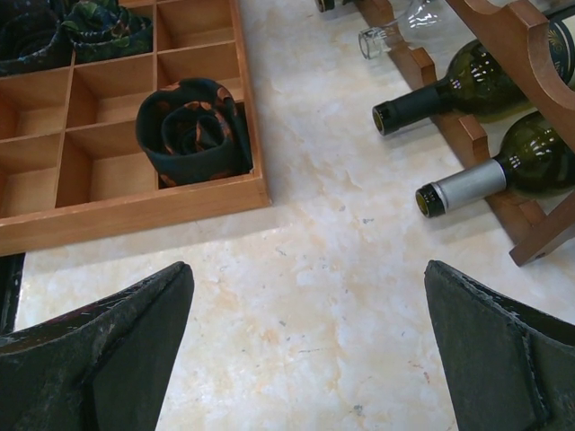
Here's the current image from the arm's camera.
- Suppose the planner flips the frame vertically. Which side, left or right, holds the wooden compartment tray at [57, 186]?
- Left
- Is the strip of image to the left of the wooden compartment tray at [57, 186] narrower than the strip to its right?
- Yes
